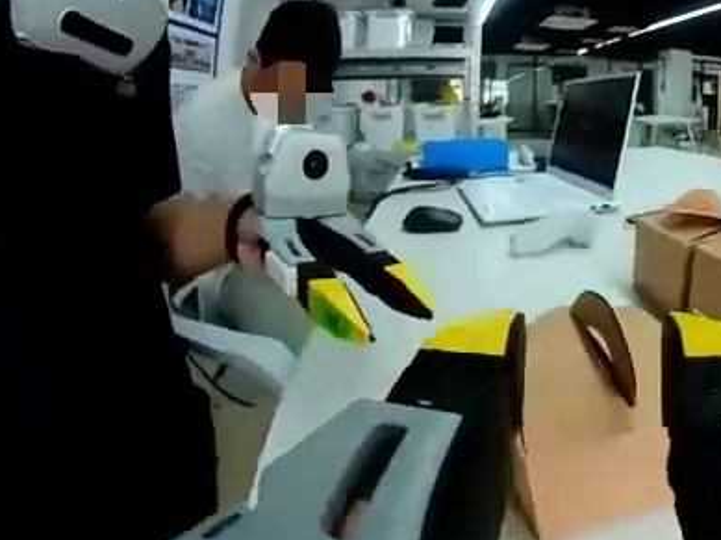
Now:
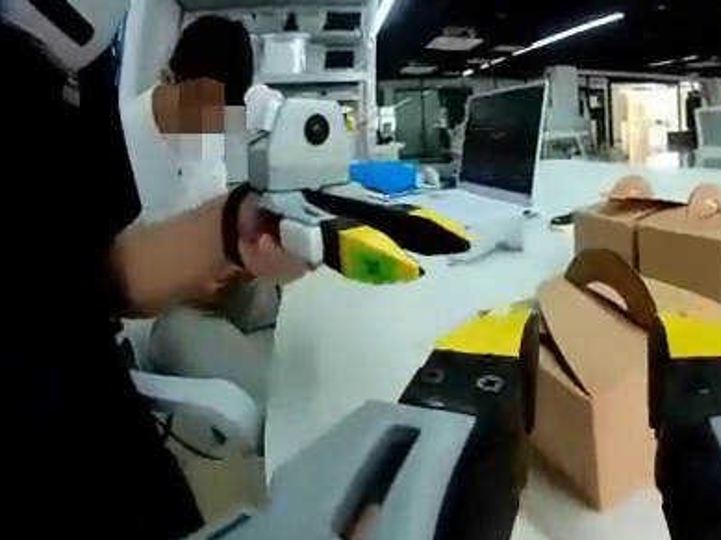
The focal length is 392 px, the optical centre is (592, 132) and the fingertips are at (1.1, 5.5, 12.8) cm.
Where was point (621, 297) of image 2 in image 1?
[607, 346]
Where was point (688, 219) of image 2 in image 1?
out of view
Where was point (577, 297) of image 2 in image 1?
[571, 335]
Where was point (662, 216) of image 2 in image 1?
out of view
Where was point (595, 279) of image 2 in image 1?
[589, 322]
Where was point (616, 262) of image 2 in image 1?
[606, 312]
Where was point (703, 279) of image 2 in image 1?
out of view
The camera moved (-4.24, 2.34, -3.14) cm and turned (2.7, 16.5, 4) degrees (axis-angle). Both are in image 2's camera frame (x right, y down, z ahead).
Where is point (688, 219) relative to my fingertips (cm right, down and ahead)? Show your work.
Match in image 1: out of view, so can't triangulate
Depth by eye ≈ 33.8 cm
Right of the camera ≈ 8.6 cm
Down from the camera ≈ 7.9 cm
Offset = (right, down, depth) - fingertips = (8.6, 7.9, 33.8) - (1.1, 5.5, 12.8) = (7.5, 2.4, 21.0) cm
Would the fingertips close on that exact spot? no
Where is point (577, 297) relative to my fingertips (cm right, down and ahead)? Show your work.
Match in image 1: (571, 335)
Lens distortion: large, but it has little effect on this depth
Corrected for the turn = (571, 335) rotated by (-2.7, -16.5, -4) degrees = (467, 376)
Parallax in x = 467 - 577 = -110 px
Pixels from centre = 467 - 592 = -125 px
Depth = (focal length · move right - pixels from centre · move ahead) / parallax = (392 · (-4.24) - (-125) · (-3.14)) / (-110) = (-1662.08 - 392.5) / (-110) = -2054.58 / (-110) = 18.7 cm
Right of the camera ≈ -0.7 cm
Down from the camera ≈ 8.4 cm
Offset = (right, down, depth) - fingertips = (-0.7, 8.4, 18.7) - (1.1, 5.5, 12.8) = (-1.8, 2.9, 5.9) cm
Would the fingertips close on that exact spot? no
